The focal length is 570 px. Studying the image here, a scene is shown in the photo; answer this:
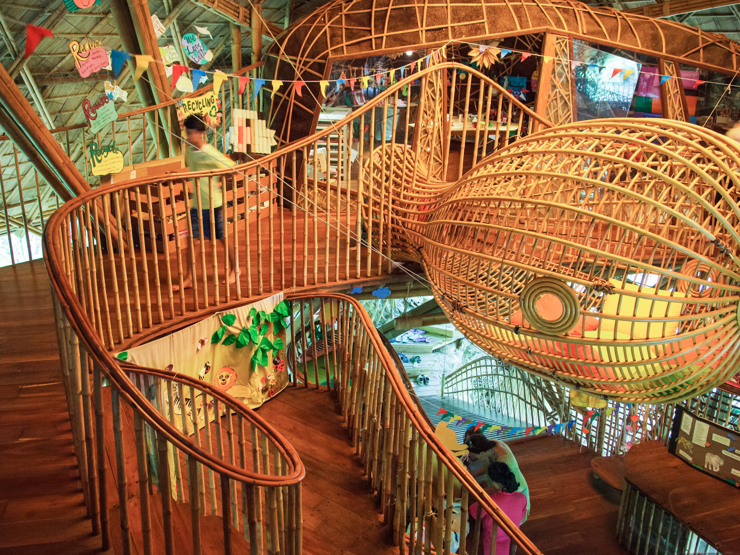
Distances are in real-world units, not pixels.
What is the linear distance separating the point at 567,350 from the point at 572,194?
0.87 m

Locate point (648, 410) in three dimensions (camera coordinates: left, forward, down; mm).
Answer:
(-2502, 5161, 1194)

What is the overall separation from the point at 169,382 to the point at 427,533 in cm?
137

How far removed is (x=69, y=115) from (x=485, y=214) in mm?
10489

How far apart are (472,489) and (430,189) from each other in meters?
2.38

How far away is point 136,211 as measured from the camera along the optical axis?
157 inches

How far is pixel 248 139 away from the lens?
543 cm

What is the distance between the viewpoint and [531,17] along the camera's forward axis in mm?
6383

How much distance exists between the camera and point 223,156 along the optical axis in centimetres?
389

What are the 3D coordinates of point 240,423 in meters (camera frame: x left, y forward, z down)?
(0.53, 2.32, 0.60)

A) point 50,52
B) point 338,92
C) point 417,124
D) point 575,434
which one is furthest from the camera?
point 50,52

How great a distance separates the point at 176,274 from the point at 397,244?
1.63m

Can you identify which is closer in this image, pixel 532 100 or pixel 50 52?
pixel 532 100

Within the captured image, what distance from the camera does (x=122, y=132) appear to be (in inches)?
485

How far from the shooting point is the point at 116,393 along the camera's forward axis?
5.74ft

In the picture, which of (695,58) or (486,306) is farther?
(695,58)

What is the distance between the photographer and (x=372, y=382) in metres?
3.24

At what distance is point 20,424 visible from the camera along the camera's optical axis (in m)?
2.45

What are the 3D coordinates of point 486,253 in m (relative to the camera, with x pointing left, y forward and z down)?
(-0.58, 2.85, -0.12)

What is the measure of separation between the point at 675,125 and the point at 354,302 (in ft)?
6.47

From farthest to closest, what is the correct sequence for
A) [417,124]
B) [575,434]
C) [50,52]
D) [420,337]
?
1. [420,337]
2. [50,52]
3. [575,434]
4. [417,124]

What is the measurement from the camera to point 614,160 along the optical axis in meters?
2.34
